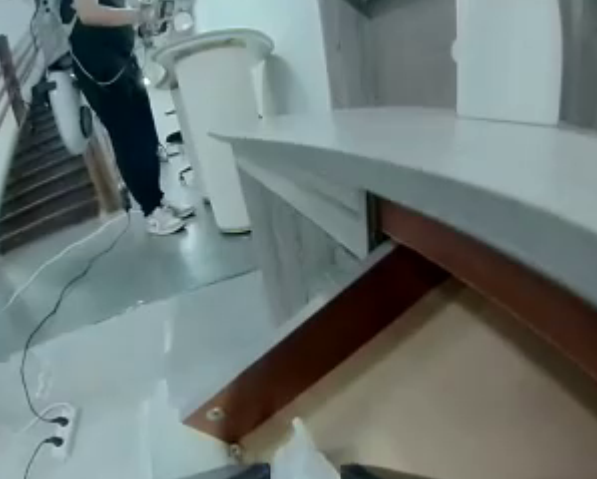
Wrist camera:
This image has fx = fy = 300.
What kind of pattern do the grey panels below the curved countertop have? A wood-grain pattern
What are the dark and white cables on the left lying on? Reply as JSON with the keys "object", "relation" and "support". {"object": "cables", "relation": "on", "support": "floor"}
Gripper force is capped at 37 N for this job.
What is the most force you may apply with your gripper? You may apply at most 37 N with your gripper.
Now find how far the surface at (241, 435) is from the open brown wooden drawer at pixel (497, 397). Roughly 18.0 cm
Depth reading at the surface at (27, 289)? Roughly 123.9 cm
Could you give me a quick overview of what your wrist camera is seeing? You are close to a curved, pale counter with a drawer pulled out beneath it, showing a light-coloured bottom and reddish-brown sides. In the background a person in dark clothes stands near a white rounded table, with a staircase to the left. Cables and a white power strip lie on the shiny floor.
depth of the surface at (179, 169) Roughly 298.3 cm
Of the open brown wooden drawer at pixel (497, 397) and the surface at (135, 379), which one is farther from the camera? The surface at (135, 379)
